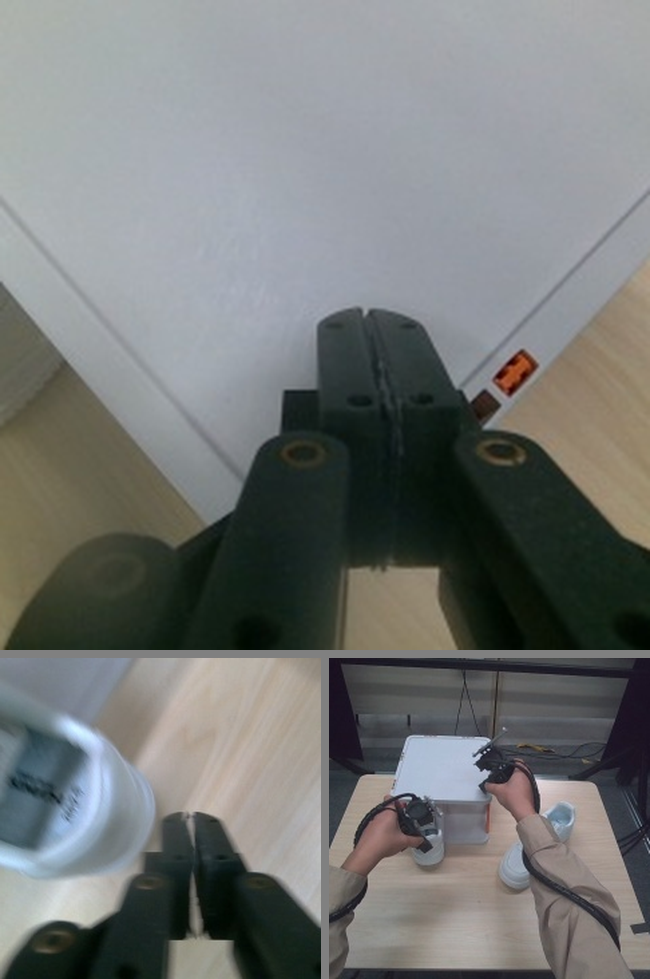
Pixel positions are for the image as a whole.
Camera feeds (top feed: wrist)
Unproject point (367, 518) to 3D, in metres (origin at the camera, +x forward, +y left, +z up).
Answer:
(0.080, -0.006, -0.026)

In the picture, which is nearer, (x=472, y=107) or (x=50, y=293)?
(x=50, y=293)

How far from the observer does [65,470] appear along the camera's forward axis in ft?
0.859

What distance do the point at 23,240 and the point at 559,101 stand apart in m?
0.128

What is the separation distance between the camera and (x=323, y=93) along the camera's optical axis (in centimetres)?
14.3

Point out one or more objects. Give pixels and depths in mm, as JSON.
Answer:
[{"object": "white lid", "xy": [282, 174], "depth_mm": 134}]

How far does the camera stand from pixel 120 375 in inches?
4.45

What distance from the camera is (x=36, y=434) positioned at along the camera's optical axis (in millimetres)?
265

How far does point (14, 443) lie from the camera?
0.862 feet

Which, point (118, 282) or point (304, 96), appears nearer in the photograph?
point (118, 282)

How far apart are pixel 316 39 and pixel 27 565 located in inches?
9.30

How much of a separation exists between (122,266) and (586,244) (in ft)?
0.337

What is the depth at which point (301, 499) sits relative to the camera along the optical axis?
0.063m

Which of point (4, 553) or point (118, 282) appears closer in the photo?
point (118, 282)

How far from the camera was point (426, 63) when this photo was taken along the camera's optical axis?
14.9 cm

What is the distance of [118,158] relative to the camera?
13.1 centimetres

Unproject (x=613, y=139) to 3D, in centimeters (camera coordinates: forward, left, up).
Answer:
(14.5, -7.1, 4.6)
